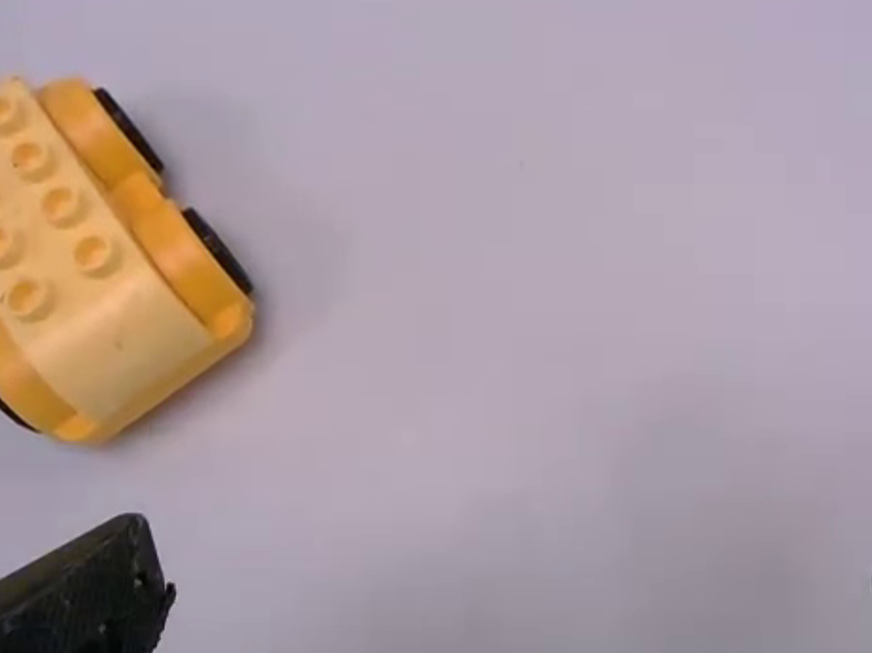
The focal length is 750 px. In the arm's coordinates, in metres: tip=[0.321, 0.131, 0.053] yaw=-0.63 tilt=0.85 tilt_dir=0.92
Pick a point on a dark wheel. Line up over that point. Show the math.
Dark wheel: at (110, 105)
Where the gripper would land: (513, 575)
Offset right in the image ≈ -0.105 m
Offset up in the image ≈ 0.113 m
Image right, in the arm's axes = (cos(yaw), sin(yaw)) = (cos(-0.63), sin(-0.63)) = (0.808, -0.589)
Image up, in the arm's axes = (-sin(yaw), cos(yaw)) = (0.589, 0.808)
Move = offset right × image right + offset up × image up = -0.105 × (0.808, -0.589) + 0.113 × (0.589, 0.808) = (-0.018, 0.153) m
Target = tip + move = (0.321, 0.131) + (-0.018, 0.153) = (0.303, 0.284) m
Length of the move = √((-0.018)² + 0.153²) = 0.154 m
Lined up before the move (within 0.02 m)? 0.154 ≥ 0.02, so no
